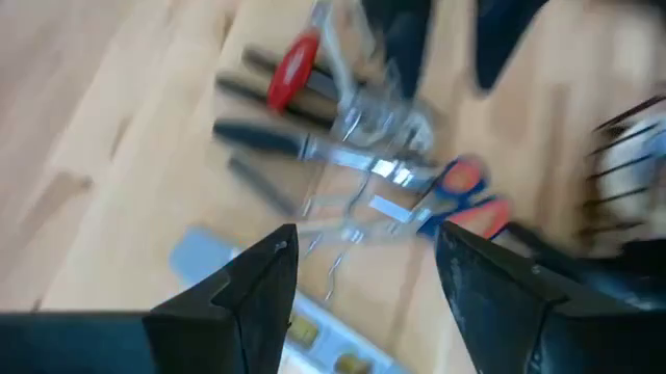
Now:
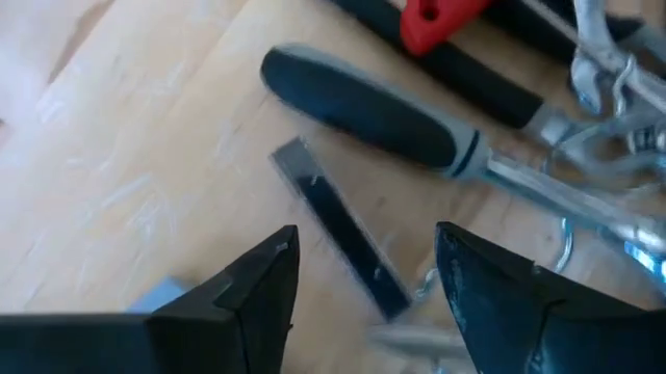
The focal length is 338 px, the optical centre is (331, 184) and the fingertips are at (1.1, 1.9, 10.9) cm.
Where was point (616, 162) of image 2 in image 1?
[373, 133]
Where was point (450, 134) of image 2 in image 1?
[296, 144]
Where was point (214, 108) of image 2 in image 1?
[195, 152]
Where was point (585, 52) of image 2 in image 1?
[345, 89]
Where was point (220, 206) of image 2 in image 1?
[209, 194]
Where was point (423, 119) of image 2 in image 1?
[284, 140]
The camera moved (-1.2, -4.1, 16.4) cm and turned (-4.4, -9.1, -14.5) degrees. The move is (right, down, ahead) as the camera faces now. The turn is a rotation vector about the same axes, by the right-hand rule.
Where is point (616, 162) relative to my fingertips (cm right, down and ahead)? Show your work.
Same point in image 1: (373, 133)
Lens distortion: small
Without the rotation = (373, 133) rotated by (4.4, 9.1, 14.5) degrees = (445, 124)
Parallax in x = 445 - 616 = -171 px
Pixels from centre = 445 - 331 = 114 px
Depth = (focal length · move right - pixels from centre · move ahead) / parallax = (338 · (-1.2) - 114 · 16.4) / (-171) = (-405.6 - 1869.6) / (-171) = -2275.2 / (-171) = 13.3 cm
Right of the camera ≈ 11.4 cm
Down from the camera ≈ -0.9 cm
From the fingertips = (right, down, depth) - fingertips = (11.4, -0.9, 13.3) - (1.1, 1.9, 10.9) = (10.3, -2.8, 2.4) cm
Is that point where the fingertips would close? no
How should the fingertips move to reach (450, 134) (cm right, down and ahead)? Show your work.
Same point in image 1: (296, 144)
Lens distortion: small
Without the rotation = (296, 144) rotated by (4.4, 9.1, 14.5) degrees = (364, 117)
Parallax in x = 364 - 450 = -86 px
Pixels from centre = 364 - 331 = 33 px
Depth = (focal length · move right - pixels from centre · move ahead) / parallax = (338 · (-1.2) - 33 · 16.4) / (-86) = (-405.6 - 541.2) / (-86) = -946.8 / (-86) = 11.0 cm
Right of the camera = (x - centre x) · depth / focal length = (450 - 331) · 11.0 / 338 = 3.9 cm
Down from the camera = (y - centre y) · depth / focal length = (134 - 184) · 11.0 / 338 = -1.6 cm
From the fingertips = (right, down, depth) - fingertips = (3.9, -1.6, 11.0) - (1.1, 1.9, 10.9) = (2.8, -3.5, 0.1) cm
Is that point where the fingertips would close? no
